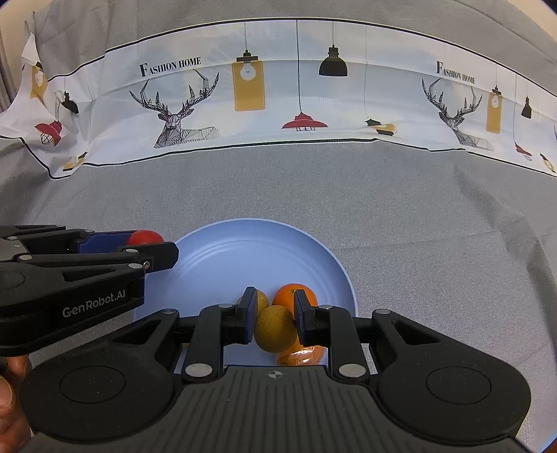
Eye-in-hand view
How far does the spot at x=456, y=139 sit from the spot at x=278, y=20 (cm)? 43.0 cm
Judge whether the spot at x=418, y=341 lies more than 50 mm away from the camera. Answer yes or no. yes
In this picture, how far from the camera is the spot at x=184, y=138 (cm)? 42.5 cm
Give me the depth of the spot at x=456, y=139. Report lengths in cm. 43.0 cm
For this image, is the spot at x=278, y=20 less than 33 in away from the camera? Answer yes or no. yes
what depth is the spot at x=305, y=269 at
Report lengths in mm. 250 mm
